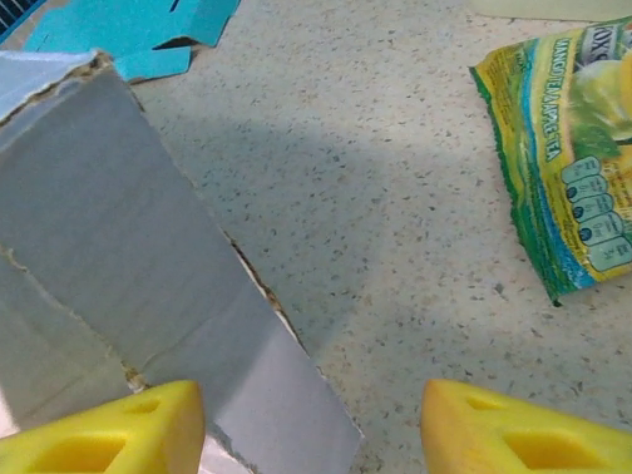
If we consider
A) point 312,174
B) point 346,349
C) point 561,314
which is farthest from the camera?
point 312,174

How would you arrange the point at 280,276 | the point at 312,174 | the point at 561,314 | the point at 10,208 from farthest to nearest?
the point at 312,174 > the point at 280,276 > the point at 561,314 > the point at 10,208

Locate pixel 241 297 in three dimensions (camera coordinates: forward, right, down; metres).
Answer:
(0.105, -0.016, 0.013)

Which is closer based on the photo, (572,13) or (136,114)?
(136,114)

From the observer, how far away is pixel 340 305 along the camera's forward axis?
0.208 metres

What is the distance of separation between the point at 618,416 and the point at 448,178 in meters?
0.114

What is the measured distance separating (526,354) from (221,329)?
11.5cm

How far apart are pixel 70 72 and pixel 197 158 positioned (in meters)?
0.242

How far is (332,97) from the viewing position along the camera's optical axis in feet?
0.956

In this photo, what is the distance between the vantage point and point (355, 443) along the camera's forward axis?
0.154 m

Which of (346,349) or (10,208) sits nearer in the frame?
(10,208)

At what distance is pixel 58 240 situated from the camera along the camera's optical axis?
0.069m

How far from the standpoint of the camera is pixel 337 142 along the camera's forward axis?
26.6cm

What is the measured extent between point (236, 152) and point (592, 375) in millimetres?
217

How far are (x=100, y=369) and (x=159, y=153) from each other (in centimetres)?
3.7

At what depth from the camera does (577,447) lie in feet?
0.227

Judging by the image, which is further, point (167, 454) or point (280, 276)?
point (280, 276)

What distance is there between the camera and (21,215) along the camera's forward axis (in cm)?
6.5

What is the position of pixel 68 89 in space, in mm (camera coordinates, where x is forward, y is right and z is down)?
(70, -36, -22)

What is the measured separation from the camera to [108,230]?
7.6cm

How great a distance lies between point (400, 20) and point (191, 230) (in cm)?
26.9

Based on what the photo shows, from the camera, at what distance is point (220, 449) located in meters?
0.106

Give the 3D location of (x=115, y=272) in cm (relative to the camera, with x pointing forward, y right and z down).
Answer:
(7.8, -3.2, 0.6)
